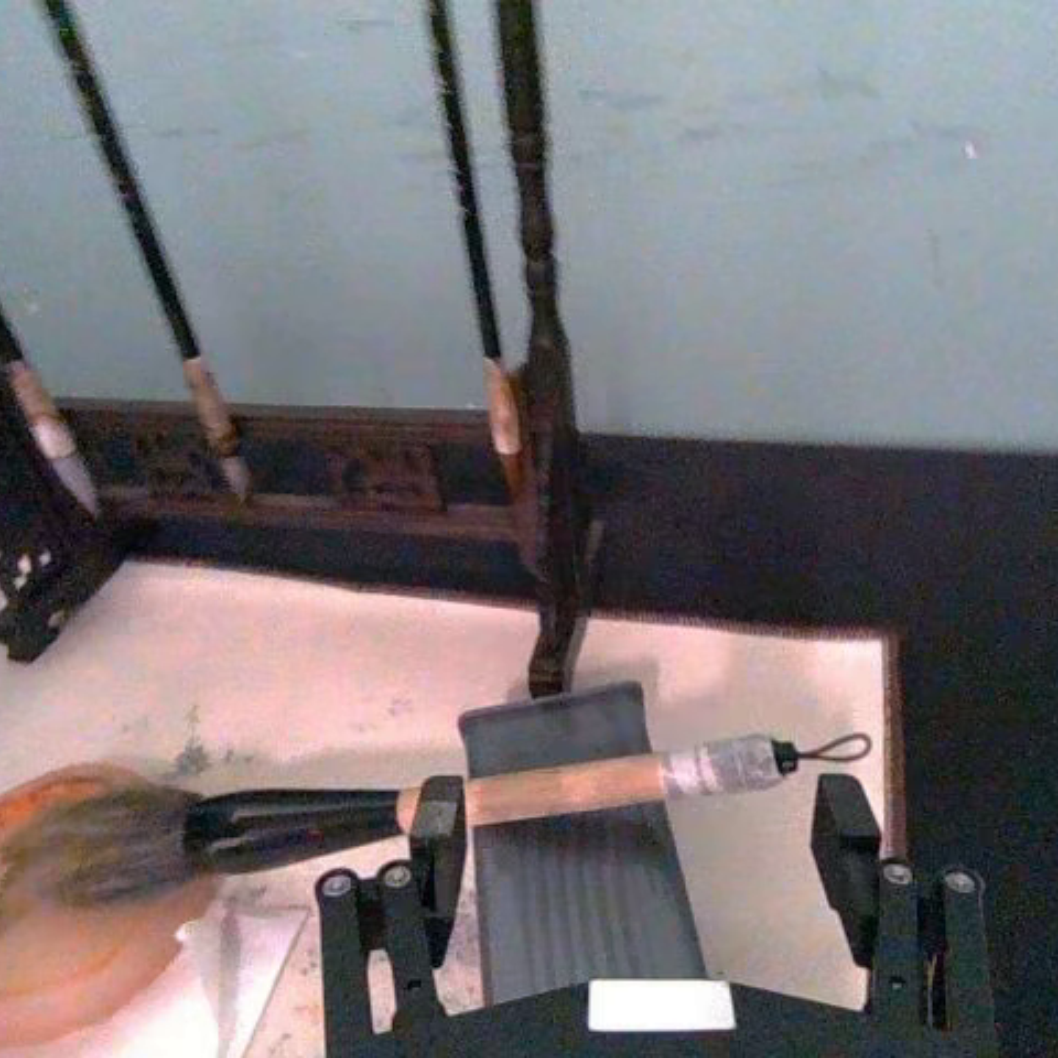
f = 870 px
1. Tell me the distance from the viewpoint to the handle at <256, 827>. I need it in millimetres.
268
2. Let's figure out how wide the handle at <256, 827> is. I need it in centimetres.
2.1
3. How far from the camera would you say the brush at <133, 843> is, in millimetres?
270
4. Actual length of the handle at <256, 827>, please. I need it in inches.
2.6
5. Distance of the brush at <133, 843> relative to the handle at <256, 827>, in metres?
0.040
